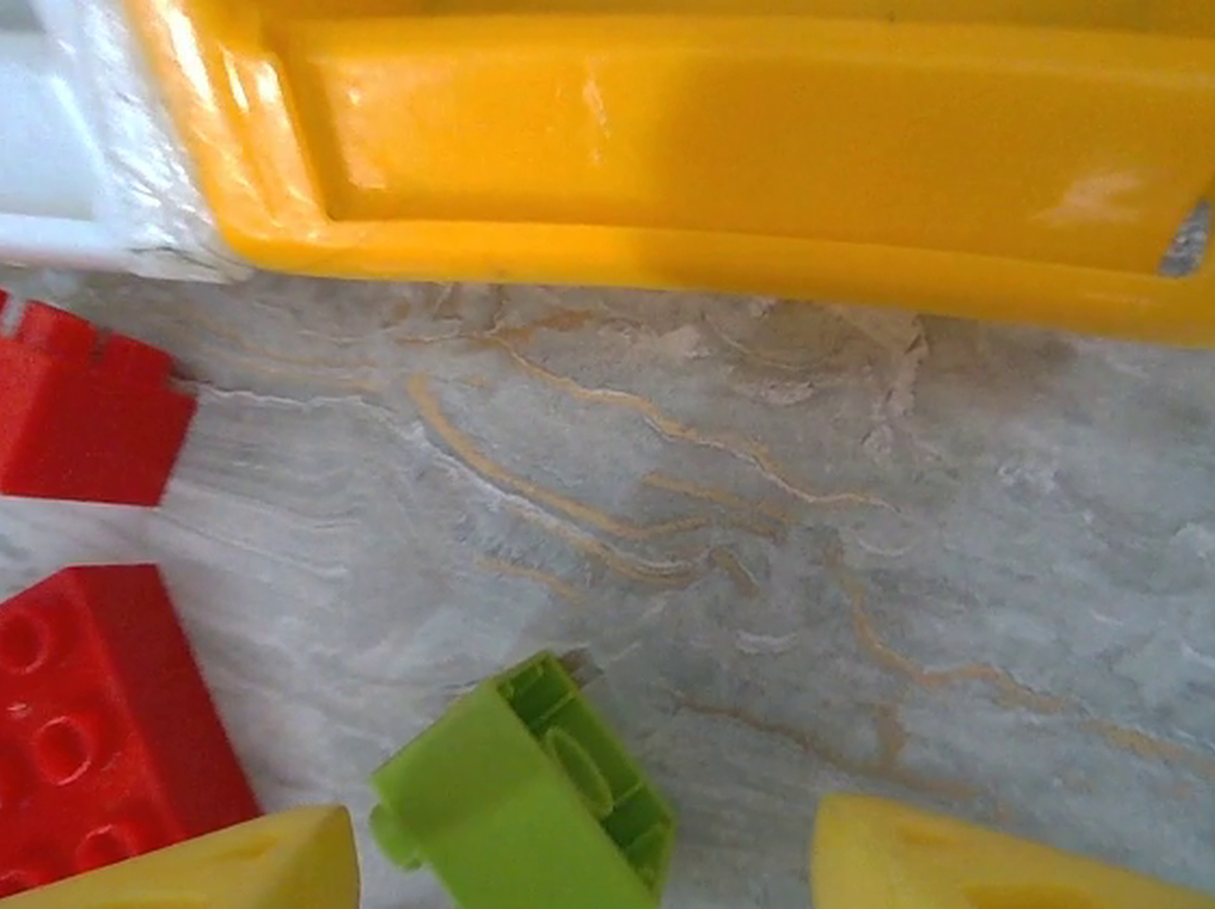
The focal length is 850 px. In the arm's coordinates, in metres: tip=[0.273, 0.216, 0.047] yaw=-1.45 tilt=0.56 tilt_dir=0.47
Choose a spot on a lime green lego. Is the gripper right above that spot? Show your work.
Lime green lego: at (518, 823)
Going straight down, the gripper lands at: (584, 840)
Error right in the picture ≈ -0.008 m
Error up in the picture ≈ 0.002 m
Picture right, in the arm's axes = (cos(yaw), sin(yaw)) = (cos(-1.45), sin(-1.45)) = (0.121, -0.993)
Picture up, in the arm's axes = (-sin(yaw), cos(yaw)) = (0.993, 0.121)
Move = error right × picture right + error up × picture up = -0.008 × (0.121, -0.993) + 0.002 × (0.993, 0.121) = (0.001, 0.008) m
New position = tip + move = (0.273, 0.216) + (0.001, 0.008) = (0.274, 0.224) m
Distance to move = √(0.001² + 0.008²) = 0.008 m
Lined up (within 0.02 m)? 0.008 < 0.02, so yes
